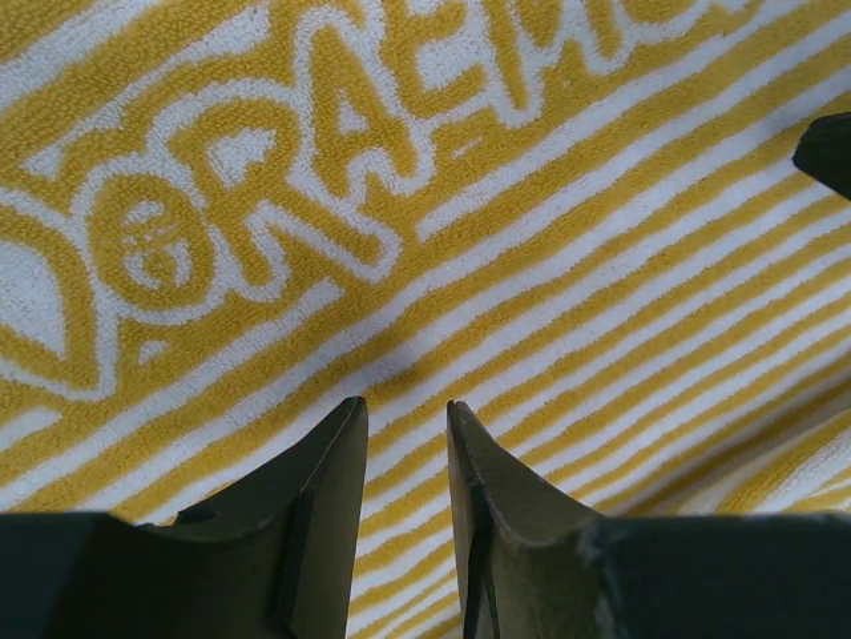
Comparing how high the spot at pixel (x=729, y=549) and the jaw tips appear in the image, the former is lower.
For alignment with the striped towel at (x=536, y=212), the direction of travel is right.
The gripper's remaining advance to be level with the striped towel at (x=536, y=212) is 4.8 centimetres.
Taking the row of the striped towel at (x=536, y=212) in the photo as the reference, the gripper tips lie below it.
